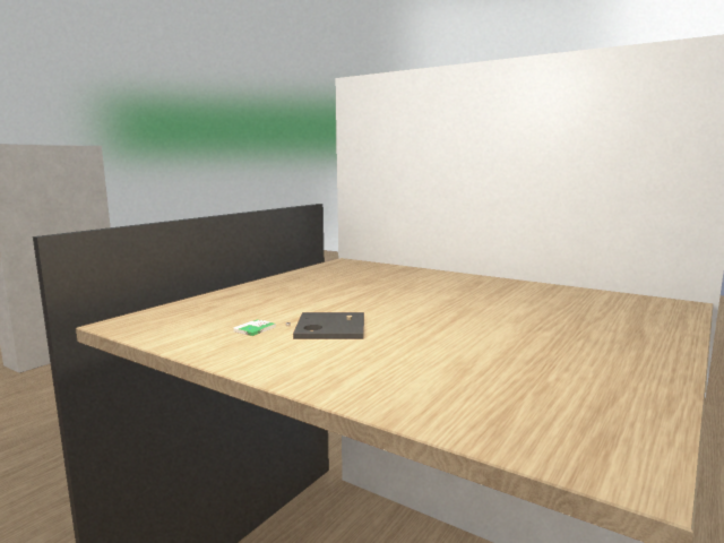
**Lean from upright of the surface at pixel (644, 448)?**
About 90°

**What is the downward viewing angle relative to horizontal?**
About 12°

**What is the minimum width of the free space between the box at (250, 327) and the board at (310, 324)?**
About 1.7 inches

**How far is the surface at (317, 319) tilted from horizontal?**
About 1°

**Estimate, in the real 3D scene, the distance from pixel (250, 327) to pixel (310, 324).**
About 4.5 inches

